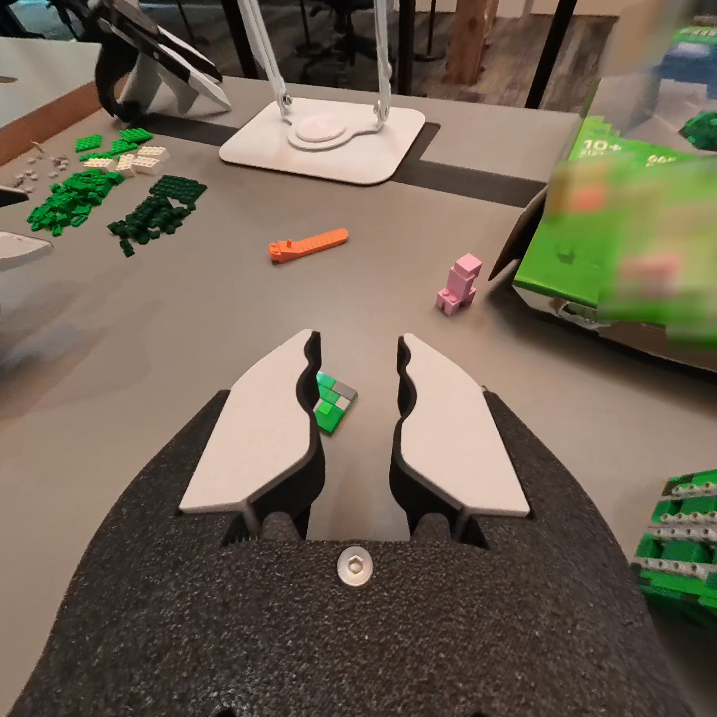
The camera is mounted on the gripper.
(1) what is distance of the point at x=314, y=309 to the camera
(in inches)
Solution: 9.5
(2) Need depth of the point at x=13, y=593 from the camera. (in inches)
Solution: 6.3
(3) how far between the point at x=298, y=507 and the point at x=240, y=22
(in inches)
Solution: 103.8
